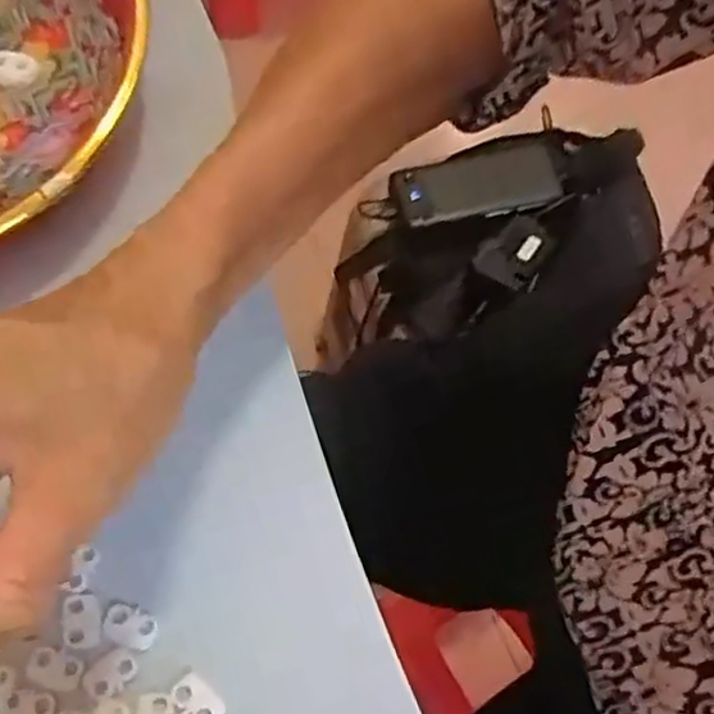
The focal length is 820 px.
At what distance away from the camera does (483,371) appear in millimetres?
550

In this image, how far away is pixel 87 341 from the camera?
21.1 cm

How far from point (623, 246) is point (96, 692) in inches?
24.95

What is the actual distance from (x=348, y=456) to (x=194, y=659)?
288 mm

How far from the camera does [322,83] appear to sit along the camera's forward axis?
27.6cm

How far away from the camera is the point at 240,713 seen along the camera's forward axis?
0.25 meters

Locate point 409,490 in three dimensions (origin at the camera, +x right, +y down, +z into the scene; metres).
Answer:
(0.033, 0.092, 0.540)

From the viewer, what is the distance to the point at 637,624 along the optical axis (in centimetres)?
35.8

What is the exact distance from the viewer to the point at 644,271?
75.0 cm

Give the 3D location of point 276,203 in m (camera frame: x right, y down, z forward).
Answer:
(-0.026, -0.045, 0.267)

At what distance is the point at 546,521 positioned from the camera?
1.748 feet

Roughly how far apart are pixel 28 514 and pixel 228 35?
1.39m

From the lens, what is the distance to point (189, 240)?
0.24 meters

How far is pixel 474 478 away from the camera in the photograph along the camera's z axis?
0.54 m

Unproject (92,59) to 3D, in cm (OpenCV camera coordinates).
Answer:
(-11.4, -12.1, 36.9)
